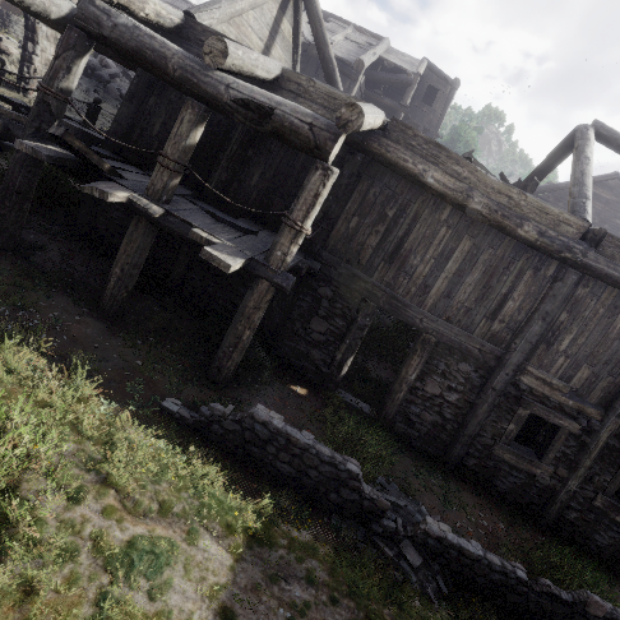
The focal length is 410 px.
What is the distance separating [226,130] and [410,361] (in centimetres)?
621

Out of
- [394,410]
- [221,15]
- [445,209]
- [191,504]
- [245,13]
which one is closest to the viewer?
[191,504]

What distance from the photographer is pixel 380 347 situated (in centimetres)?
1281

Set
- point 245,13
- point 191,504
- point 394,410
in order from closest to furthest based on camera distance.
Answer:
point 191,504 → point 394,410 → point 245,13

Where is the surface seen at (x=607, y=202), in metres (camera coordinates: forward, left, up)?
(23.91, -17.48, 6.25)

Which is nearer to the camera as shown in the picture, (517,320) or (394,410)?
(517,320)

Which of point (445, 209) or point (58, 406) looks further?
point (445, 209)

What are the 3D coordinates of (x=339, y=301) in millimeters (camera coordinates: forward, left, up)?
(8890, -665, 157)

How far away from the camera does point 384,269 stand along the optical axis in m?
8.60

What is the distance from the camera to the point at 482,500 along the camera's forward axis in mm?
8473

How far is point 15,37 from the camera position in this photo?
20762 millimetres

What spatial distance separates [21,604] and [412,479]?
647cm

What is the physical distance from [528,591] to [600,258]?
6034mm

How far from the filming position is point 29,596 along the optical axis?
3202mm

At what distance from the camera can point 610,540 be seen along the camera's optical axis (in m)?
8.60

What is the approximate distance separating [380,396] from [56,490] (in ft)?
25.4

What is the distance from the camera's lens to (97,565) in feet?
11.9

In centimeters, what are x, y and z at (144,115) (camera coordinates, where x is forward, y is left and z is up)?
(905, 349, 410)

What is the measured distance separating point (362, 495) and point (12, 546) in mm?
4103

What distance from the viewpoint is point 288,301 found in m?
9.04

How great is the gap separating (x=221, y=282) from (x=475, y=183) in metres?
5.70

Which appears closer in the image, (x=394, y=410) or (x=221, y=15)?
(x=394, y=410)

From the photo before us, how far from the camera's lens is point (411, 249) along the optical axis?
8.44 m
